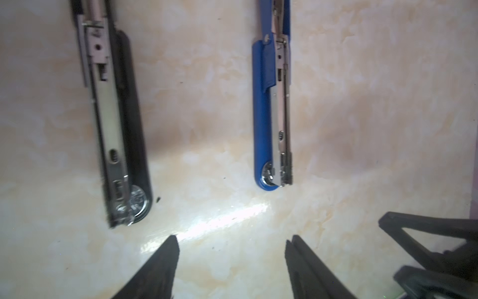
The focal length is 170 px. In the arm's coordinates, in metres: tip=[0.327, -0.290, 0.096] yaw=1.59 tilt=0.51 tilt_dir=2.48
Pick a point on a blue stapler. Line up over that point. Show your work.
Blue stapler: at (271, 50)
Spot straight below the gripper: (203, 194)
Gap right in the image ≈ 0.063 m
Gap up in the image ≈ 0.135 m
Image right, in the arm's axes = (cos(yaw), sin(yaw)) = (cos(1.59), sin(1.59)) = (-0.019, 1.000)
Image up, in the arm's axes = (-sin(yaw), cos(yaw)) = (-1.000, -0.019)
Move = gap right × image right + gap up × image up = 0.063 × (-0.019, 1.000) + 0.135 × (-1.000, -0.019) = (-0.136, 0.060) m
New position = tip + move = (0.327, -0.290) + (-0.136, 0.060) = (0.191, -0.230) m
Length of the move = √((-0.136)² + 0.060²) = 0.149 m
Lined up to begin with (within 0.02 m)? 0.149 ≥ 0.02, so no
